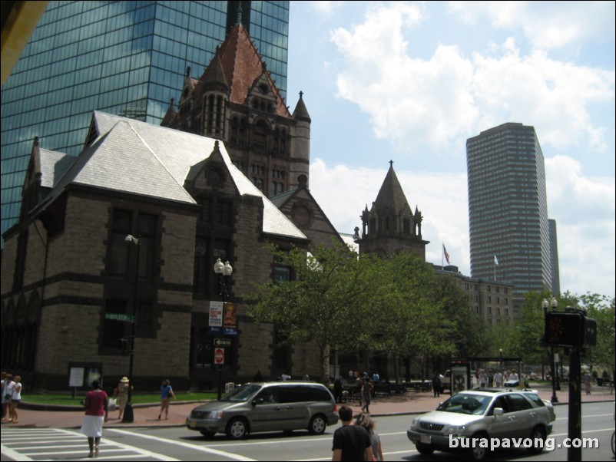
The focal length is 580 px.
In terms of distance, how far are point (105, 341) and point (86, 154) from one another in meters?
14.4

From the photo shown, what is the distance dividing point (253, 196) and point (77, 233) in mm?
13424

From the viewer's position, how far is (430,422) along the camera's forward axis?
49.6ft

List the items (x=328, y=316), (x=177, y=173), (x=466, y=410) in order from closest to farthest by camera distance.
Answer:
(x=466, y=410), (x=328, y=316), (x=177, y=173)

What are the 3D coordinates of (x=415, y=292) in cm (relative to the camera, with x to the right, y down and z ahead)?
(899, 519, 4856)

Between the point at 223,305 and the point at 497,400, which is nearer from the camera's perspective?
the point at 497,400

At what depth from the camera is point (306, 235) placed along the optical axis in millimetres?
56906

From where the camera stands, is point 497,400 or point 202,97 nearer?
point 497,400

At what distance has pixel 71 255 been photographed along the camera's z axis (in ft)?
109

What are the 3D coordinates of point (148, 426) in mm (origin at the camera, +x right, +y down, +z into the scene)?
(-5875, 7205, 21328)

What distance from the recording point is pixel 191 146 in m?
46.6

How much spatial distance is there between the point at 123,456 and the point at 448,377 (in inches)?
1639

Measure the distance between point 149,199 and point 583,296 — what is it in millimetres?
51618

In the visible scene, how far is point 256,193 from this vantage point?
45.1 metres

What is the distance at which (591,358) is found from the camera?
61375 millimetres

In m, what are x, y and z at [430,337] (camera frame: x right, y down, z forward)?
(9.82, 8.53, 46.38)

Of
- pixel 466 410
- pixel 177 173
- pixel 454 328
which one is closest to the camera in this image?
pixel 466 410

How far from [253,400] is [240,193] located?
2533cm

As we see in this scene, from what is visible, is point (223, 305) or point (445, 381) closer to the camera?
point (223, 305)

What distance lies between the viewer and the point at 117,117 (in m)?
46.7

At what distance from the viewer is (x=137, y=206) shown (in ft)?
118

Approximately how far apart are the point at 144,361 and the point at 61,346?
189 inches

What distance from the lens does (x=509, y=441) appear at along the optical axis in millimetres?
15570
